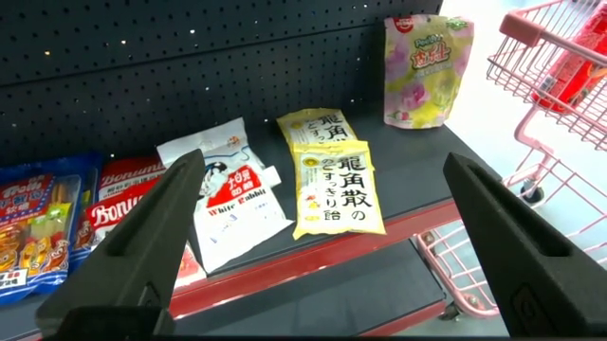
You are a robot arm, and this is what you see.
[request] How far does the camera sit from the surface at (517,60)?
A) 0.517 metres B) 0.356 metres
[reply] A
[request] Of the surface at (404,250) and the surface at (205,234), which has the smaller depth?
A) the surface at (404,250) B) the surface at (205,234)
[reply] B
[request] Please compute the straight-line distance between the surface at (290,161) and the surface at (404,250).
A) 0.489 metres B) 0.878 metres
[reply] A
[request] For this image, determine the depth of the surface at (290,161).
A) 0.554 metres B) 1.009 metres
[reply] A
[request] What's the distance from my viewpoint to the surface at (74,260)?
A) 0.424 metres B) 0.130 metres C) 0.286 metres D) 0.192 metres
[reply] A
[request] Please determine how far apart the surface at (517,60) and the surface at (119,109) are.
A) 0.667 metres B) 1.219 metres C) 2.227 metres
[reply] A
[request] Estimate how far from the lens the surface at (78,200) is.
A) 1.243 metres B) 0.289 metres C) 0.764 metres D) 0.470 metres
[reply] D
[request] How far is the surface at (205,234) from the surface at (78,200)?
A) 0.213 metres B) 0.311 metres
[reply] A
